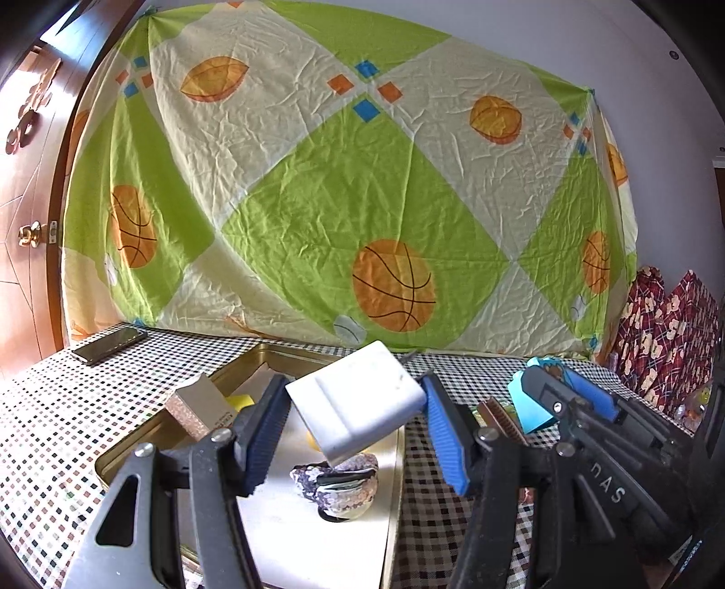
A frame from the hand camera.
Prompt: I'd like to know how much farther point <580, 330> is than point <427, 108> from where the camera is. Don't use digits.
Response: One hundred thirty-one millimetres.

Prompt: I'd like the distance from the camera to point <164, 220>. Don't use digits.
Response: Three hundred ninety-seven millimetres.

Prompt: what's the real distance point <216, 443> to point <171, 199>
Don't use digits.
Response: Four hundred ninety-seven millimetres.

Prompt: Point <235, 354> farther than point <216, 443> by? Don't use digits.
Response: Three hundred fifty-five millimetres.

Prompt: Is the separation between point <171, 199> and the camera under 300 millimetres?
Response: No.

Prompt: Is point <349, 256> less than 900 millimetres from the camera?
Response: Yes.

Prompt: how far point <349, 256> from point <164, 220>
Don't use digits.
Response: Three hundred forty-six millimetres.

